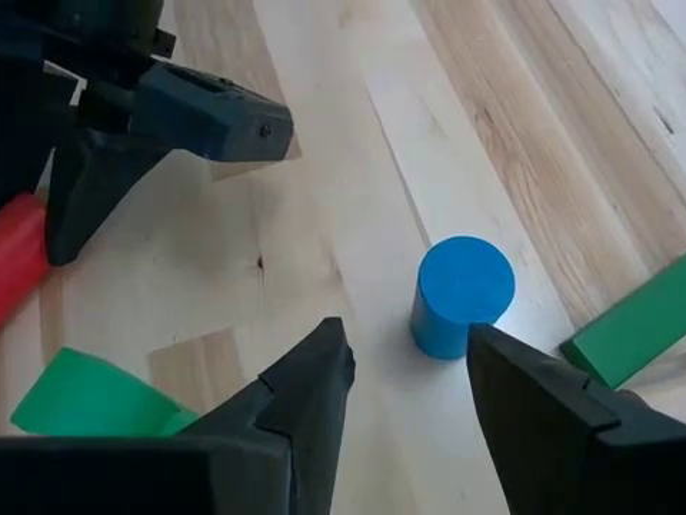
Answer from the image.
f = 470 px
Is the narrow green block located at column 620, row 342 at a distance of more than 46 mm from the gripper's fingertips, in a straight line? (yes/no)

yes

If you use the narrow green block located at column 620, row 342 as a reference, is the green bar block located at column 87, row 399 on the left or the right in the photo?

left

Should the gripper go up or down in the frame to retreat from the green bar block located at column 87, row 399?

up

